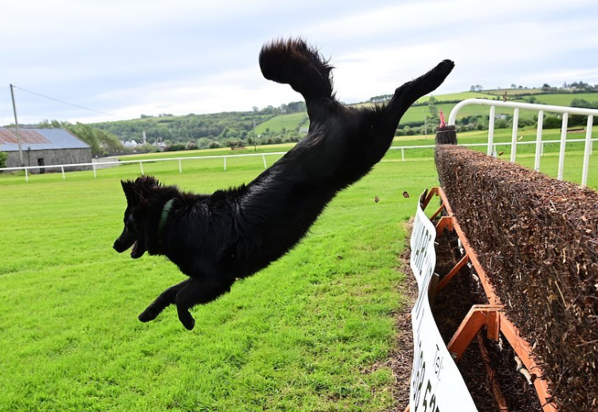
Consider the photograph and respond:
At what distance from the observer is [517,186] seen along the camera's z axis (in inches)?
98.2

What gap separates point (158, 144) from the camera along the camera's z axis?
3192cm

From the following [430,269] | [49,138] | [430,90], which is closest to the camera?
[430,90]

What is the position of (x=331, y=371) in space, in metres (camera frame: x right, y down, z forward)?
(0.30, 1.52, 4.02)

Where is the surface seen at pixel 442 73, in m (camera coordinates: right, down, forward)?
(0.89, -0.82, 2.72)

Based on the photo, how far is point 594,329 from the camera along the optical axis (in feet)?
4.97

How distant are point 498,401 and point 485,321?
556mm

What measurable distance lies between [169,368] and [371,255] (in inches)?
152

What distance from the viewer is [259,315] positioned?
5.18 m

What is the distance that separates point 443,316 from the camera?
4930mm

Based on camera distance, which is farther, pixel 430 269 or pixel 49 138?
pixel 49 138

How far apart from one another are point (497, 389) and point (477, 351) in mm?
1069

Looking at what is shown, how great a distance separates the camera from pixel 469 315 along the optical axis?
2828 millimetres

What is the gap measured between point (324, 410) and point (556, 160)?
36.6 feet

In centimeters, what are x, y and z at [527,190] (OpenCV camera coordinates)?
(123, -9, 235)

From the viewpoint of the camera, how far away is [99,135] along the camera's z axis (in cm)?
5112

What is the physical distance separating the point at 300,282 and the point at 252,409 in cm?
263

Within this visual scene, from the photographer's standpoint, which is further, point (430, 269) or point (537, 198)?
point (430, 269)

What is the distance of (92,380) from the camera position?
4082 mm

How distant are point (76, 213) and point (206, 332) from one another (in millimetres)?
10083

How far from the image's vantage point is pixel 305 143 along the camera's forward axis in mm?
2926

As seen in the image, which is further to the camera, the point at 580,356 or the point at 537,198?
the point at 537,198

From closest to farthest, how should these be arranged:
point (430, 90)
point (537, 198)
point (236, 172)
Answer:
point (537, 198) < point (430, 90) < point (236, 172)
